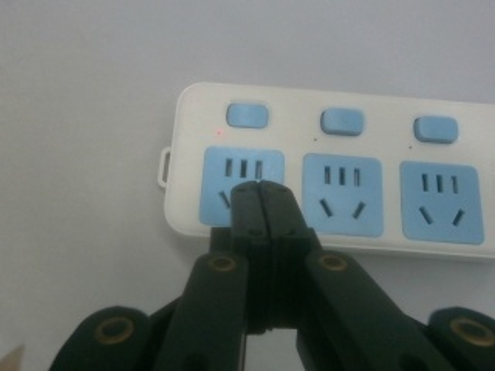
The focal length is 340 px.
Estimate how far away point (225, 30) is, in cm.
19.5
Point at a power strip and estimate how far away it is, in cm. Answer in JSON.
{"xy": [413, 175], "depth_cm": 14.4}
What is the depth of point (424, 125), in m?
0.15
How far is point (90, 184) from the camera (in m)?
0.17
